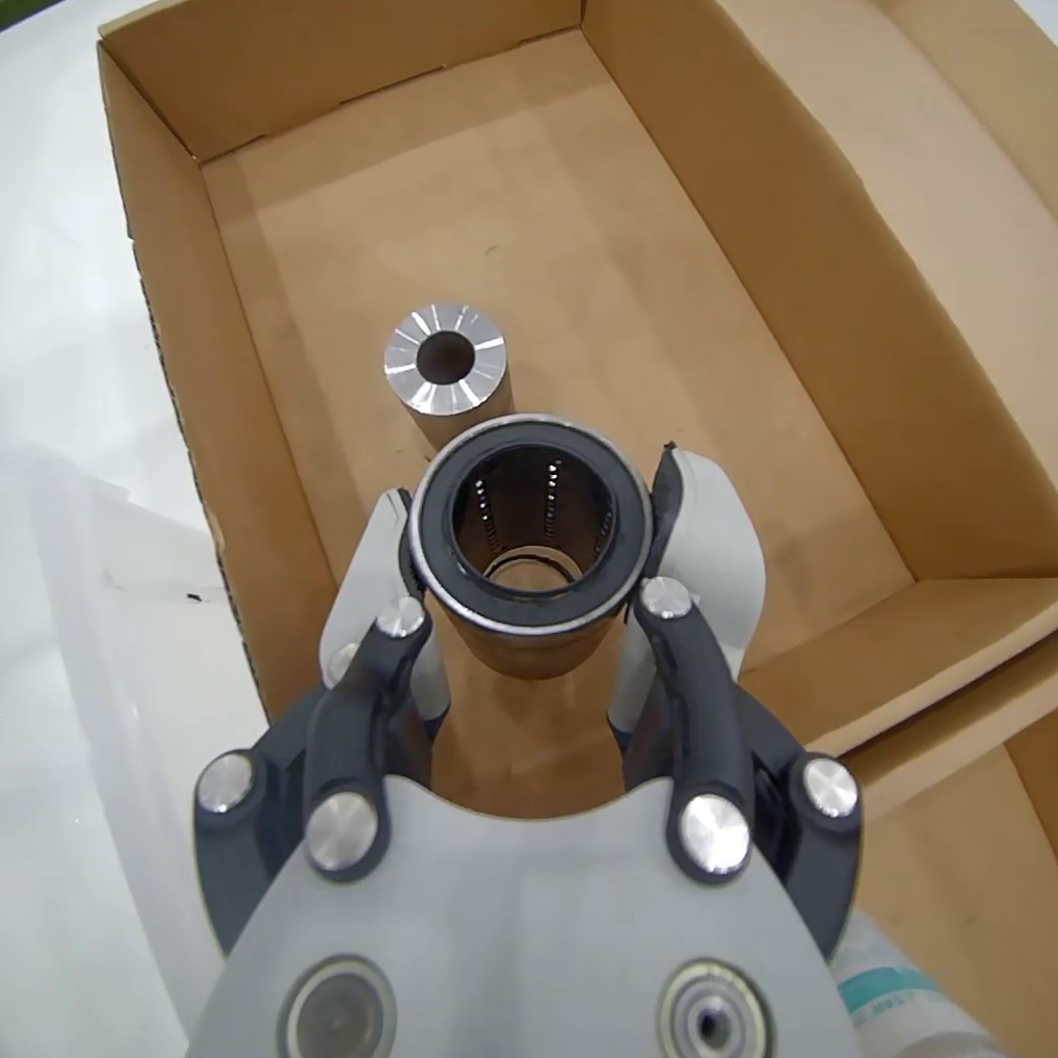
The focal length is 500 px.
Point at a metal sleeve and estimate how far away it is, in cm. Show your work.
Location: (448, 372)
Edge pixels: (397, 395), (504, 339)
Size in the image = √((504 − 397)² + (395 − 339)²) = 121 px
Actual size ≈ 3.6 cm
Depth = focal length × actual size ÷ size in the image = 500 × 3.6 ÷ 121 = 14.9 cm
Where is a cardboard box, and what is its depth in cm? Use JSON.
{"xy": [545, 222], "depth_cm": 21.5}
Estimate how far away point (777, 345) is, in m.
0.20
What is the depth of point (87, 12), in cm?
25.6
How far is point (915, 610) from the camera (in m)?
0.16
